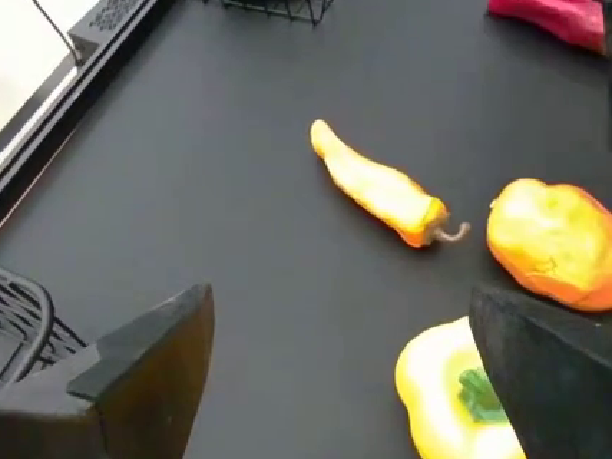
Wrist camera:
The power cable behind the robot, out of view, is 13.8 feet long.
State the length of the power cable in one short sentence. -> The power cable is 13.8 feet long.
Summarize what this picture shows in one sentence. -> Two dark gripper fingers reach over a dark gray surface holding a long orange pepper, a yellow bell pepper, a rounded orange item and part of a red object, with black wire pieces near the edges.
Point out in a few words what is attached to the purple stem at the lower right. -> The stem there is green, not purple.
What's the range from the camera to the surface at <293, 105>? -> ~40.0 centimetres
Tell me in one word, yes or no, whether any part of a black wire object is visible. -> Yes
